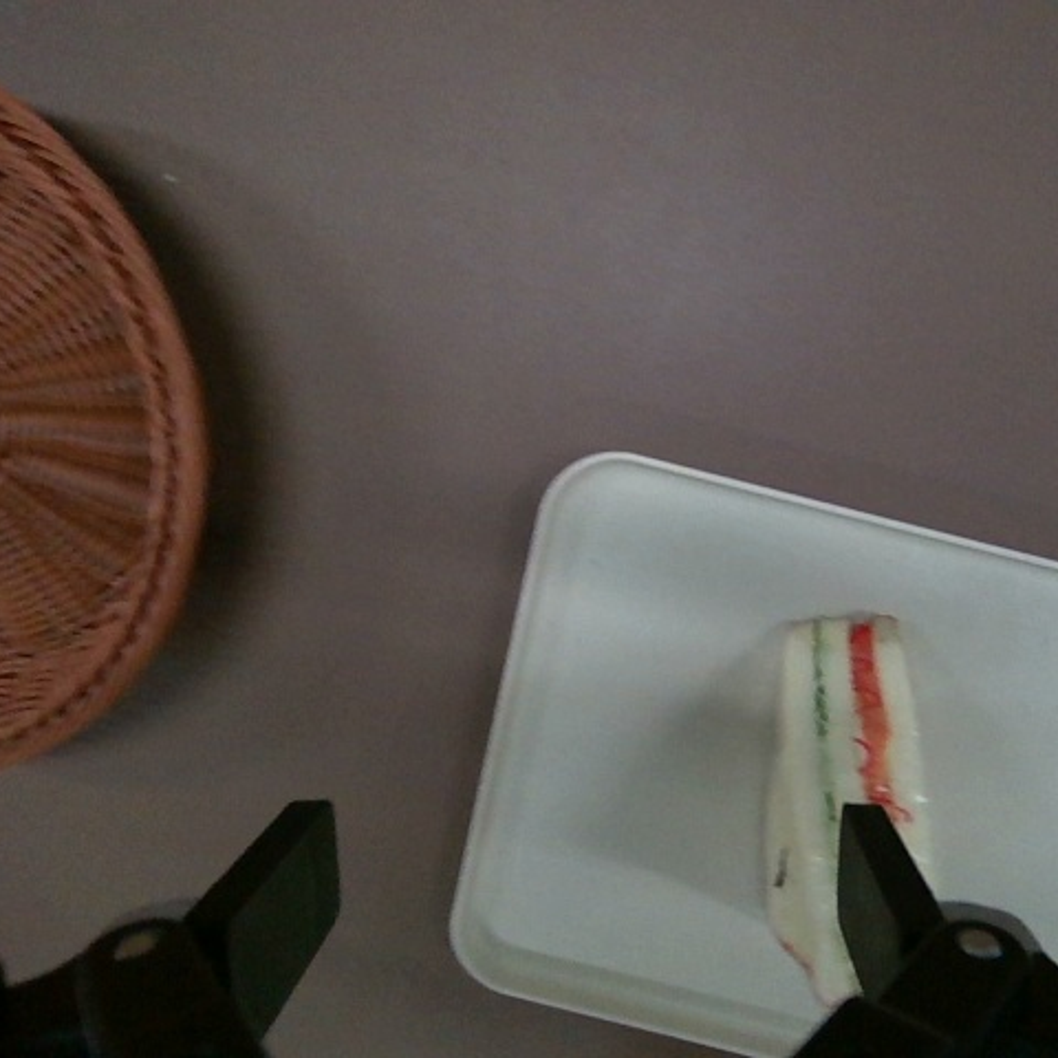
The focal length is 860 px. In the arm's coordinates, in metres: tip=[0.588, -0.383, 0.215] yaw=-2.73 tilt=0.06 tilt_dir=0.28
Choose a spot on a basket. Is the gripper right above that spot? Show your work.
Basket: at (34, 552)
Spot straight below the gripper: (656, 584)
Gap right in the image ~ -0.272 m
Gap up in the image ~ 0.017 m
Image right, in the arm's axes = (cos(yaw), sin(yaw)) = (cos(-2.73), sin(-2.73)) = (-0.916, -0.400)
Image up, in the arm's axes = (-sin(yaw), cos(yaw)) = (0.400, -0.916)
Move = gap right * image right + gap up * image up = -0.272 * (-0.916, -0.400) + 0.017 * (0.400, -0.916) = (0.256, 0.093) m
Goal = tip + move = (0.588, -0.383) + (0.256, 0.093) = (0.844, -0.290) m
Distance to move = sqrt(0.256**2 + 0.093**2) = 0.272 m
Lined up (within 0.02 m)? 0.272 >= 0.02, so no
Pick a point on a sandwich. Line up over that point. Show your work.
Sandwich: at (843, 759)
Spot straight below the gripper: (656, 584)
Gap right in the image ~ 0.073 m
Gap up in the image ~ -0.057 m
Image right, in the arm's axes = (cos(yaw), sin(yaw)) = (cos(-2.73), sin(-2.73)) = (-0.916, -0.400)
Image up, in the arm's axes = (-sin(yaw), cos(yaw)) = (0.400, -0.916)
Move = gap right * image right + gap up * image up = 0.073 * (-0.916, -0.400) + (-0.057) * (0.400, -0.916) = (-0.090, 0.023) m
Goal = tip + move = (0.588, -0.383) + (-0.090, 0.023) = (0.498, -0.360) m
Distance to move = sqrt((-0.090)**2 + 0.023**2) = 0.093 m
Lined up already (within 0.02 m)? 0.093 >= 0.02, so no
